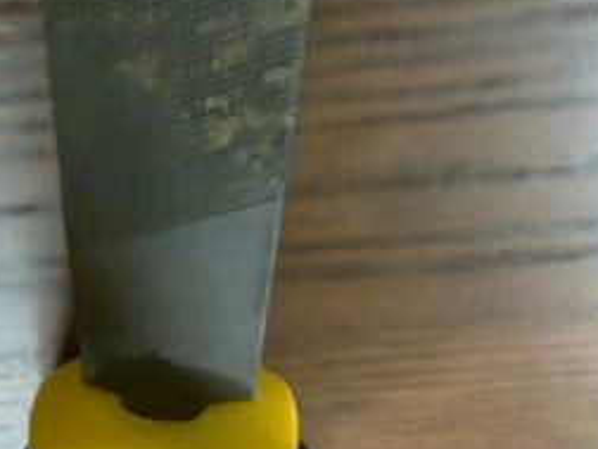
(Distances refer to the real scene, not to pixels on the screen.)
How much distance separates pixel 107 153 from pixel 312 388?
1.73 inches

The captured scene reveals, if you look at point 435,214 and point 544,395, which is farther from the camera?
point 544,395

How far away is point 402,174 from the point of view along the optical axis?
0.227 ft

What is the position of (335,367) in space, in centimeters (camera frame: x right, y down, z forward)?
(0.4, 1.6, 8.9)

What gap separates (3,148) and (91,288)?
0.049 ft

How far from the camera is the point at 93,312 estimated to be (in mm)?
70

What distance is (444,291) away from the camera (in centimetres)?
8.1

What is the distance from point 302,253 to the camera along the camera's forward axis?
75mm

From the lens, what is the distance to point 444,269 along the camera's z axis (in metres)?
0.079

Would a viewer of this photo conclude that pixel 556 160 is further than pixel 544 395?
No

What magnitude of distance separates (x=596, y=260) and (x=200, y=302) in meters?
0.039

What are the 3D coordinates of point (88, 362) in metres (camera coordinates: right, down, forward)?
(-0.021, 0.014, 0.075)

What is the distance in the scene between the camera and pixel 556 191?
7.3 cm

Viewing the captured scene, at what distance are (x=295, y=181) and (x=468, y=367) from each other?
36 millimetres

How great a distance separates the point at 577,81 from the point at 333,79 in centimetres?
1.9

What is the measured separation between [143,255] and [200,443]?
22mm

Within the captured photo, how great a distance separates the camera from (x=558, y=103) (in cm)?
6.5

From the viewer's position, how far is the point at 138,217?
0.205ft

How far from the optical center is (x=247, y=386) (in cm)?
7.7

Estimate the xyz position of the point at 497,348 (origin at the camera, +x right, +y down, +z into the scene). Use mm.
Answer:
(21, 13, 89)
